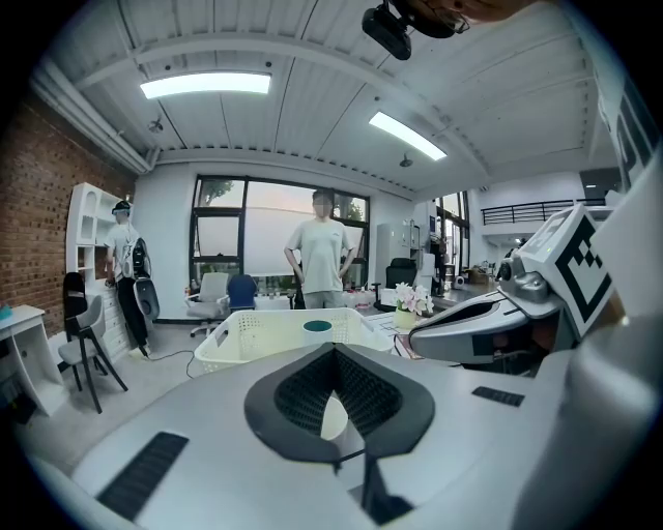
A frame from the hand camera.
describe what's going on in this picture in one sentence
a gripper points toward a white basket and a teal-topped cup in a bright workspace, with one person standing behind the basket and another off to the left.
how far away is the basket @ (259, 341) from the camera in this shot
about 0.42 m
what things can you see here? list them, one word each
gripper, basket, cup, people, chairs, flowers, windows, shelves, lights
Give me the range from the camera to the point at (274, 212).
about 2.70 m
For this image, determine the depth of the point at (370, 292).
about 3.01 m
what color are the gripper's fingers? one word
black
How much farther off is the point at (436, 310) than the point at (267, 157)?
about 0.71 m
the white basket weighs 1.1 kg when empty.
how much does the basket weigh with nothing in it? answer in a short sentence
the empty basket weighs 1.1 kg.
